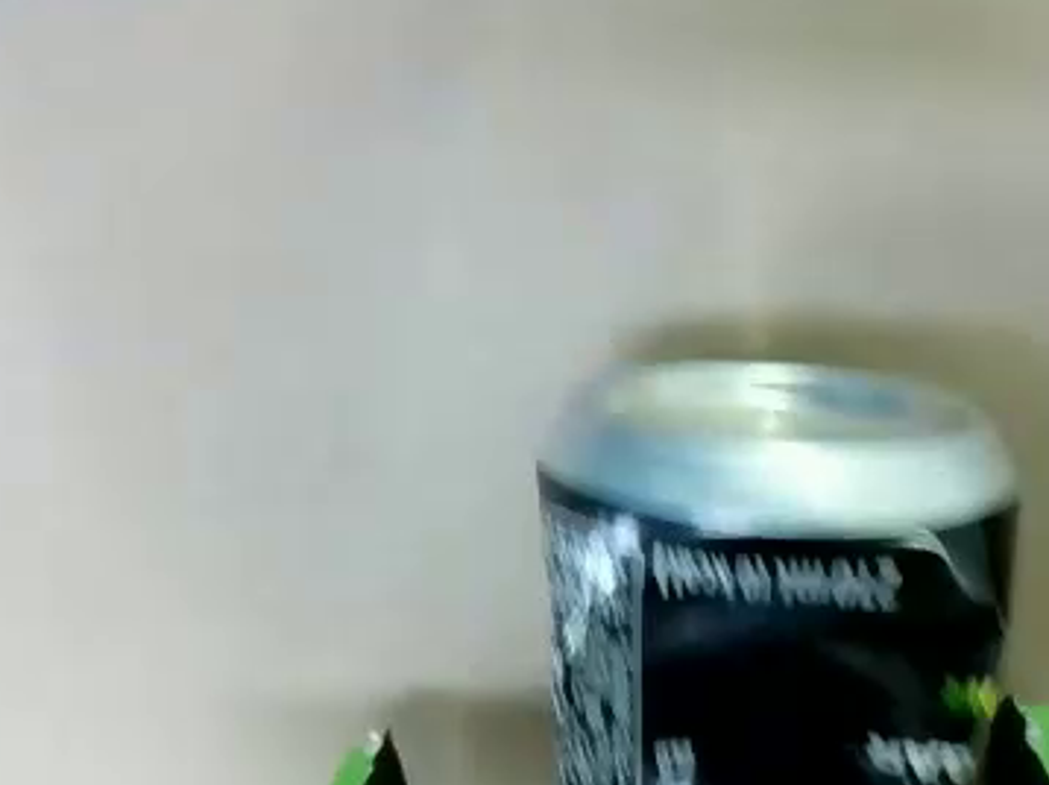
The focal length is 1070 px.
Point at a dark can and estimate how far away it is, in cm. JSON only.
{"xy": [783, 540], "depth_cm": 9.8}
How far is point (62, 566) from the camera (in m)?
0.163
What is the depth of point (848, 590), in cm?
9.9
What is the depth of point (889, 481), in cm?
9.8
